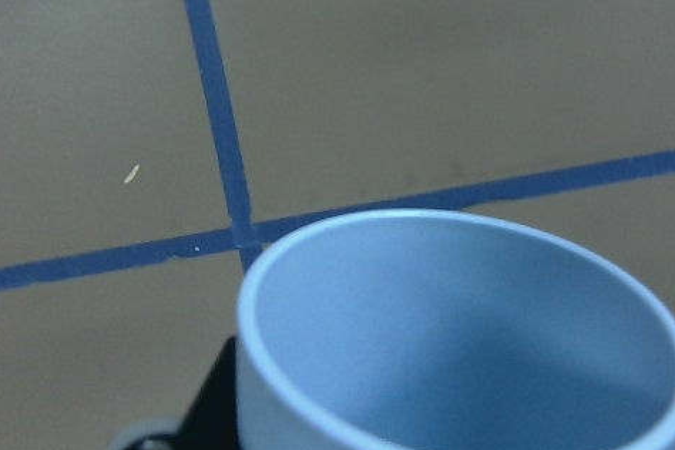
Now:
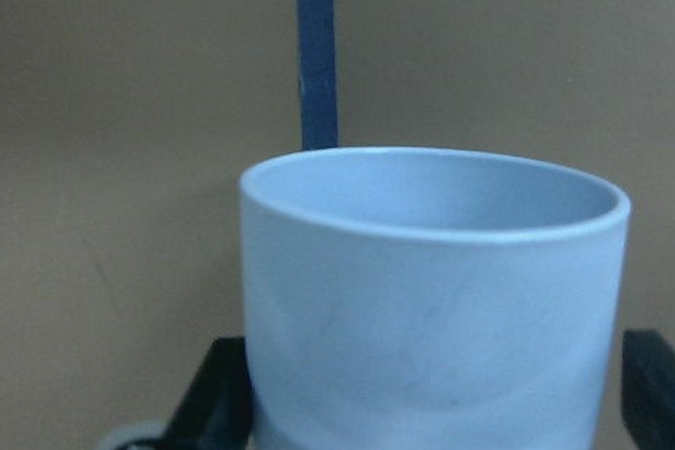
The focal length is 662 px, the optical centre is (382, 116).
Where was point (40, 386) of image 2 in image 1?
[10, 86]
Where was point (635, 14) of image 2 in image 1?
out of view
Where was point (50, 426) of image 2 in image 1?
[22, 112]
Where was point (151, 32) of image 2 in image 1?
out of view
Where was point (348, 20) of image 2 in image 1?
out of view
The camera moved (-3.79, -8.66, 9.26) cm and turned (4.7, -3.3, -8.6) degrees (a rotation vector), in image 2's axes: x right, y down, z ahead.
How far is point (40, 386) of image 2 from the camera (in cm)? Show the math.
In image 1: (10, 86)
Lens distortion: small
Without the rotation = (10, 86) rotated by (-4.7, 3.3, 8.6) degrees = (64, 90)
Parallax in y = 90 - 386 = -296 px
Pixels from centre = 90 - 116 = -26 px
Depth = (focal length * move down - pixels from centre * move ahead) / parallax = (662 * (-8.66) - (-26) * 9.26) / (-296) = (-5732.92 - (-240.76)) / (-296) = -5492.16 / (-296) = 18.6 cm
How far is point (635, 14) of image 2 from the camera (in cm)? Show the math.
In image 1: out of view, so can't triangulate
Depth by eye ≈ 17.6 cm
